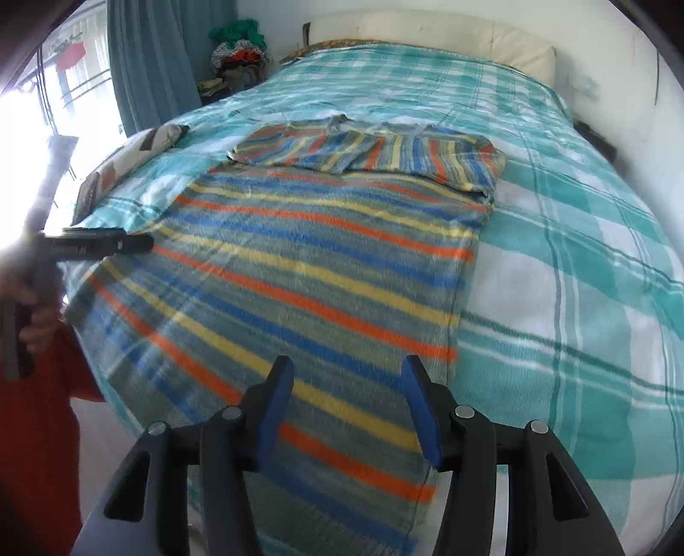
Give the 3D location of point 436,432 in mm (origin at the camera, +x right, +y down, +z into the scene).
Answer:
(27, 41, 68)

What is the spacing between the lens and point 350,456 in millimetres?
115

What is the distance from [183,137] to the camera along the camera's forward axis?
0.537m

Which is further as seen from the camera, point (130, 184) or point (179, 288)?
point (130, 184)

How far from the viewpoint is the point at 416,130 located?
35.3 centimetres

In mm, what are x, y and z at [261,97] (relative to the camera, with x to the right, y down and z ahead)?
(-349, -824, 837)

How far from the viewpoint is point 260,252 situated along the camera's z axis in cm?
20.5

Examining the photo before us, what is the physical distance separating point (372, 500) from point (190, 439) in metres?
0.091

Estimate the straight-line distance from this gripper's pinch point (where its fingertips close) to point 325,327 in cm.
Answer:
3.8

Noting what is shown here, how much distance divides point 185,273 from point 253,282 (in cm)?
7.3

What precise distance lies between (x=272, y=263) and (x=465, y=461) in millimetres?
180

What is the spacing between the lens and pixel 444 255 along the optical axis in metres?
0.186

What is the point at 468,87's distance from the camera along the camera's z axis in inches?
31.30

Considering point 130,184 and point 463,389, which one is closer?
point 463,389

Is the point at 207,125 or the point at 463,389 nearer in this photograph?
the point at 463,389

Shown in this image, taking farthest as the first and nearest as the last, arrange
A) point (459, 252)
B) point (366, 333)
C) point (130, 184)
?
point (130, 184), point (459, 252), point (366, 333)

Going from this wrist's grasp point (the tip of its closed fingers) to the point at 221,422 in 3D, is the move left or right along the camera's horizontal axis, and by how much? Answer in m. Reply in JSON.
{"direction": "left", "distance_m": 0.038}

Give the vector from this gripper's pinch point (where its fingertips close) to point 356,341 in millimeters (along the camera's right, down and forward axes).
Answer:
(5, -8, 25)

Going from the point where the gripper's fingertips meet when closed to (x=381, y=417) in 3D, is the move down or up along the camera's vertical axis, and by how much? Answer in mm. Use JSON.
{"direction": "down", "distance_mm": 28}

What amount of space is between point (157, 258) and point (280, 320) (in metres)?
0.168

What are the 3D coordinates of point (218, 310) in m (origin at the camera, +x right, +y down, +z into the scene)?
(-0.090, 0.012, 0.173)

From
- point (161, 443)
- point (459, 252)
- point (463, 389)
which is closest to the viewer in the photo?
point (161, 443)

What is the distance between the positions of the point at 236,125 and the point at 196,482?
667mm

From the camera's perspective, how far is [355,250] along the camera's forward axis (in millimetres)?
197

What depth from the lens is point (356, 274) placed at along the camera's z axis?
18.3 centimetres

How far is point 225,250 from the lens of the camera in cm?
21.3

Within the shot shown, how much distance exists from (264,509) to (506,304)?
19.8 cm
